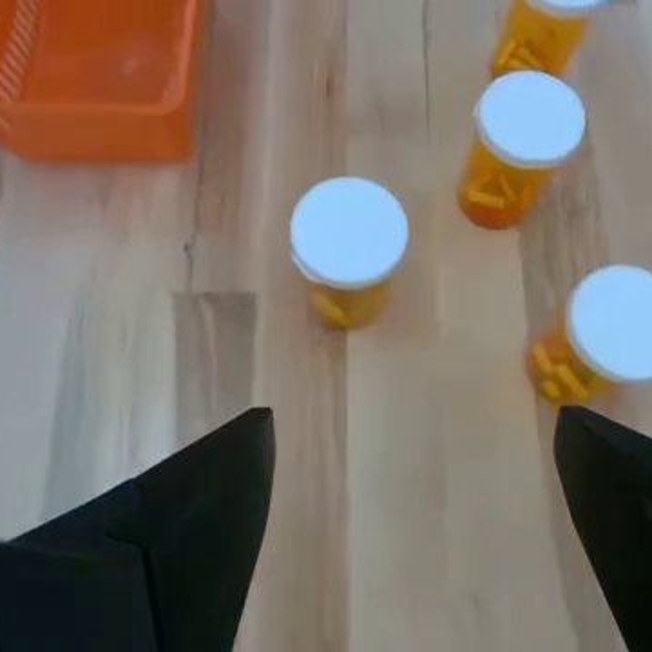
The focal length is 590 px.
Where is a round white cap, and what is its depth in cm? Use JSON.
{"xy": [531, 109], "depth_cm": 24.4}
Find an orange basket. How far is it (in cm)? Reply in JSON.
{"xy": [64, 75], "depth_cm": 31.4}
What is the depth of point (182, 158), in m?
0.300
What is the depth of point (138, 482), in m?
0.075
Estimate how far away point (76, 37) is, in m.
0.322
